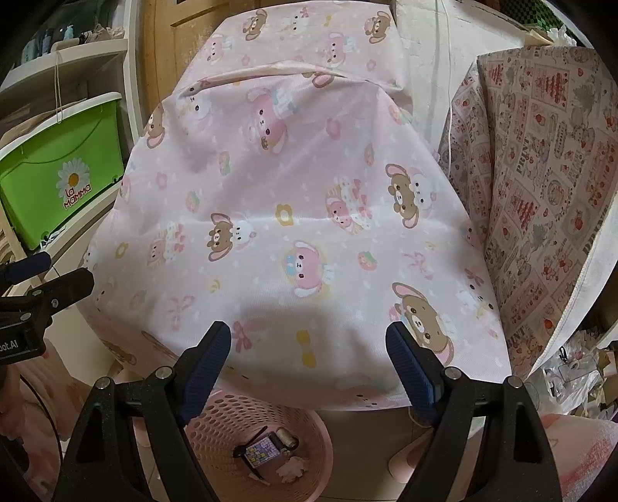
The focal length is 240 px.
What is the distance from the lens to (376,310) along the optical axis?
209 mm

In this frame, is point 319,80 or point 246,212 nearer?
point 319,80

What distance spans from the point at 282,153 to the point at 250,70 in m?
0.123

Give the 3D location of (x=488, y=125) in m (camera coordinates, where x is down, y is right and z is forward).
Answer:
(-0.243, 0.324, 0.282)

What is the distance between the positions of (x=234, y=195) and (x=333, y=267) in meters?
0.168

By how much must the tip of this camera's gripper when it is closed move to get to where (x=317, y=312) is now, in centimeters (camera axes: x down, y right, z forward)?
(1.0, 0.7, 8.0)

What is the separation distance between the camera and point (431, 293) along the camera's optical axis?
0.728 feet

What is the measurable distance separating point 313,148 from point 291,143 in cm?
2.8

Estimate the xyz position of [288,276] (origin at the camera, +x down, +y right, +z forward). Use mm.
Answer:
(17, -21, 245)

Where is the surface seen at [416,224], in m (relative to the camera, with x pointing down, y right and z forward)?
(-0.053, 0.157, 0.318)

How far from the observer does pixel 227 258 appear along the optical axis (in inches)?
10.61

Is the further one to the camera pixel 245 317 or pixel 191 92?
pixel 191 92

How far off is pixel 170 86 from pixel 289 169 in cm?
69.9

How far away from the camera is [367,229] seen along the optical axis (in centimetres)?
31.2

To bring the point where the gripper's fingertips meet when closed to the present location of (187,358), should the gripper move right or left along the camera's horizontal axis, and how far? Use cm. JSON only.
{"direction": "left", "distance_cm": 4.6}

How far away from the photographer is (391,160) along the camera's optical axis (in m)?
0.302

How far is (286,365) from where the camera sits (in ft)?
0.559

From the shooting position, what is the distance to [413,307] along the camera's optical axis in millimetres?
210

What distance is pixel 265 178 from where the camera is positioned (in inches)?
11.50

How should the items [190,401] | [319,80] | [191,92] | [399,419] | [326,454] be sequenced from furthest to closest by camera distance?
1. [399,419]
2. [326,454]
3. [191,92]
4. [319,80]
5. [190,401]

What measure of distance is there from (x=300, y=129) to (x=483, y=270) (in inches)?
11.40

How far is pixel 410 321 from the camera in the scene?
0.197 m

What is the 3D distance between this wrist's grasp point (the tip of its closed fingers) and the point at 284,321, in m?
0.079

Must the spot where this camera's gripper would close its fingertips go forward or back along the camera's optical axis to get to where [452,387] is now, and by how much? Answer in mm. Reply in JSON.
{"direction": "back", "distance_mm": 69}

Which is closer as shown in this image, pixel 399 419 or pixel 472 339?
pixel 472 339

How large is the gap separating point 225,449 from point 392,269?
492 mm

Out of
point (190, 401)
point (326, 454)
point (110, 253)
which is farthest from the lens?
point (110, 253)
